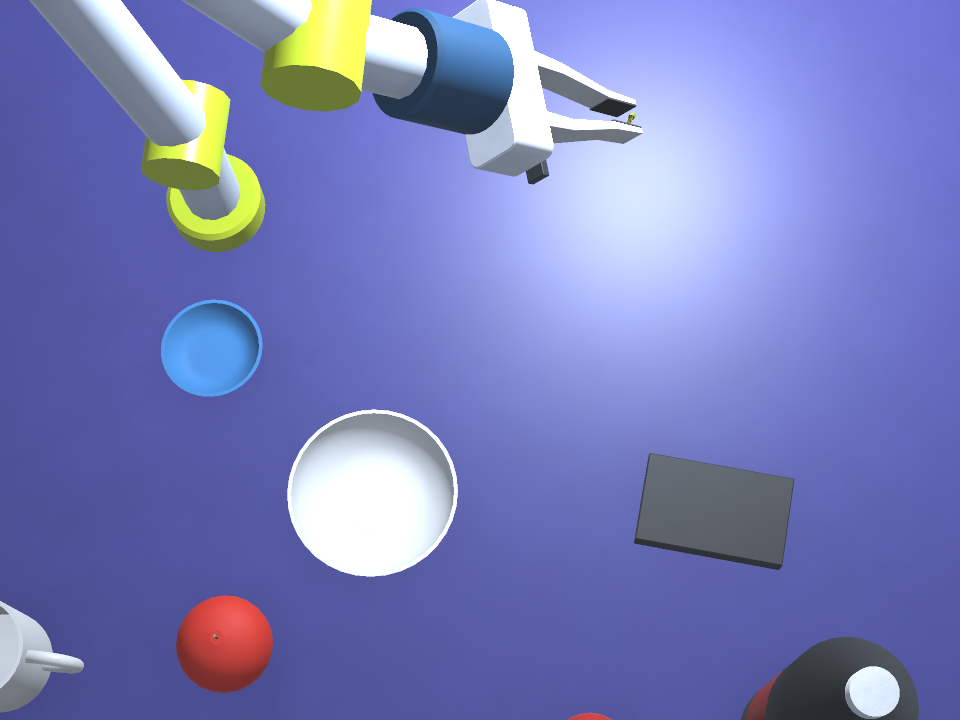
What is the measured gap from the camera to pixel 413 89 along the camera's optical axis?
105.4cm

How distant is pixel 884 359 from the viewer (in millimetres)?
1394

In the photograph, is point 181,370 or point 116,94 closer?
point 116,94

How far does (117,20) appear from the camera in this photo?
1.124m

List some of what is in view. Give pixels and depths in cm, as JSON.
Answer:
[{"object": "box", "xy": [714, 511], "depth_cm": 133.9}, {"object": "bottle", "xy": [838, 686], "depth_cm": 103.7}]

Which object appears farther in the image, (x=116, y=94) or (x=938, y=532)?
(x=938, y=532)

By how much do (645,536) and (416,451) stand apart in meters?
0.198

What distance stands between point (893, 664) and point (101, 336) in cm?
71.4

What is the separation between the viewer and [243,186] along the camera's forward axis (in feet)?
4.655

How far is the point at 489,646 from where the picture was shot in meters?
1.331

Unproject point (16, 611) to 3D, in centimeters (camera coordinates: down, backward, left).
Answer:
(19.4, -128.9, 35.7)

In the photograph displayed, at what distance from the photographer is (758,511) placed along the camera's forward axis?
133.8 cm

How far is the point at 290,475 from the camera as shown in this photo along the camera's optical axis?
1336 millimetres

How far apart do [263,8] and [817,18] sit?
0.678m

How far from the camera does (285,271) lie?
143.2 cm

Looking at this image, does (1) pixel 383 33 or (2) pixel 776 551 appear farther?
(2) pixel 776 551

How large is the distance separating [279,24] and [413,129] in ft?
1.615

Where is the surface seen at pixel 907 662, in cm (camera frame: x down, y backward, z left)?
(23.9, -131.9, -33.7)
